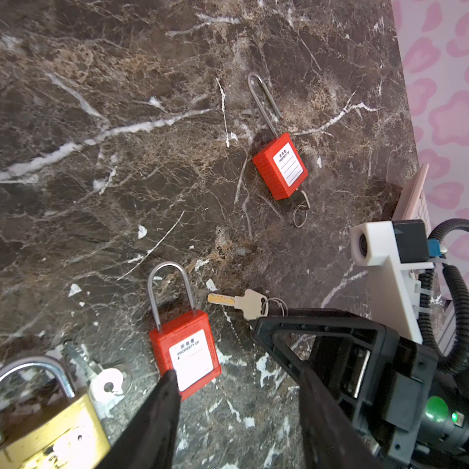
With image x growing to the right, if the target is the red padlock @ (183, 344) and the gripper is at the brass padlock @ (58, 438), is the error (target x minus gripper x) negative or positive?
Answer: Positive
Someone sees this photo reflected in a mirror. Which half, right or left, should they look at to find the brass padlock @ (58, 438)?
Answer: Right
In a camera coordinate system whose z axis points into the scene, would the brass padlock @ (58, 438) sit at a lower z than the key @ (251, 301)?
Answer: Yes
